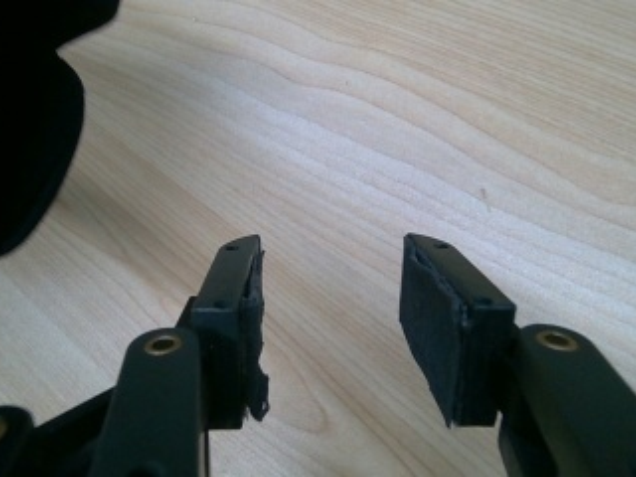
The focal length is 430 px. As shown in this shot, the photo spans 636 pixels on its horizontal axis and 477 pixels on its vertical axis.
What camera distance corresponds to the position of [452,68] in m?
0.189

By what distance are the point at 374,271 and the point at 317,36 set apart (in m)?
0.117

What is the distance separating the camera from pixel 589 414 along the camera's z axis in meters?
0.056

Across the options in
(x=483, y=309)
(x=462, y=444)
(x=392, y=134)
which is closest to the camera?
(x=483, y=309)

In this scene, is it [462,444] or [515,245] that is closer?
[462,444]

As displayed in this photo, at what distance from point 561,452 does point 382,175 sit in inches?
5.16

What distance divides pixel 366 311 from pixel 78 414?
0.109 metres

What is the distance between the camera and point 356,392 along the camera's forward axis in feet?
0.486

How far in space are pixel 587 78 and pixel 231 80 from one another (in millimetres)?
151

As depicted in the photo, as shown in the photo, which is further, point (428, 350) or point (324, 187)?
point (324, 187)

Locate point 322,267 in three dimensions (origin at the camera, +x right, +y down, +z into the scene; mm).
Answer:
(2, 11, 165)

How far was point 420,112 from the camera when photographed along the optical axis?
18.3 cm

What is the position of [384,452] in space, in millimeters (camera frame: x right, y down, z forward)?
(21, 69, 141)

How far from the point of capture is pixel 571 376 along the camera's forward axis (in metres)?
0.062

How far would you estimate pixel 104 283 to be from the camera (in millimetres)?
173

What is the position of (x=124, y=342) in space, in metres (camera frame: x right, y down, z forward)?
(-0.075, 0.040, 0.163)

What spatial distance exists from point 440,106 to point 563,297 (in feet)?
0.289

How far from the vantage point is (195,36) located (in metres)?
0.214

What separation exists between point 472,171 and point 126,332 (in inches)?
5.85

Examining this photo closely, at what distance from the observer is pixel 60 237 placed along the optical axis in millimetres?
183

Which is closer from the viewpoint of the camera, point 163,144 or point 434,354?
point 434,354

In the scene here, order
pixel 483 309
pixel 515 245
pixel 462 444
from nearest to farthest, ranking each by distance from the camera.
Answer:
pixel 483 309 → pixel 462 444 → pixel 515 245

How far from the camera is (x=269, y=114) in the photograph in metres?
0.192
